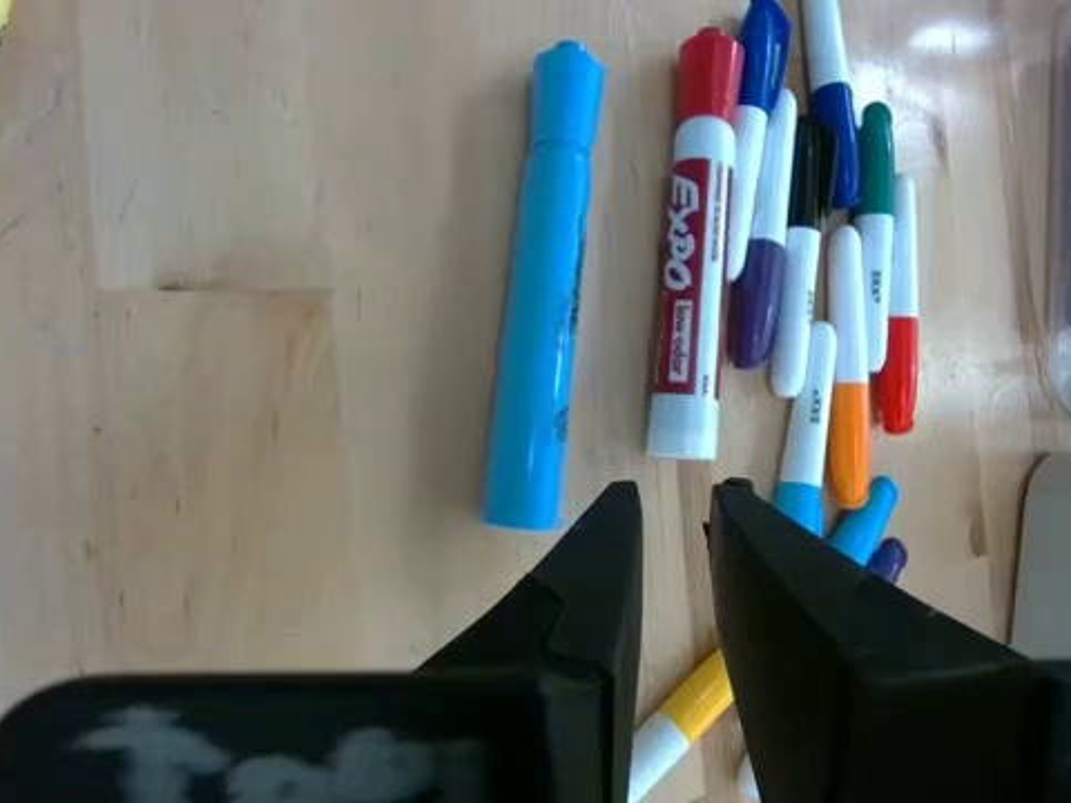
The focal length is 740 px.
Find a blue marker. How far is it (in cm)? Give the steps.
Location: (534, 291)
Edges: (507, 281), (580, 289)
Size in pixels = √((580 − 507)² + (289 − 281)²) = 73 px
True size ≈ 1.7 cm
Distance from the camera = focal length × true size ÷ size in pixels = 740 × 1.7 ÷ 73 = 17.2 cm
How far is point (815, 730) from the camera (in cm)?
7.1
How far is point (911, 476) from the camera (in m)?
0.252
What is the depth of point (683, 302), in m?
0.189
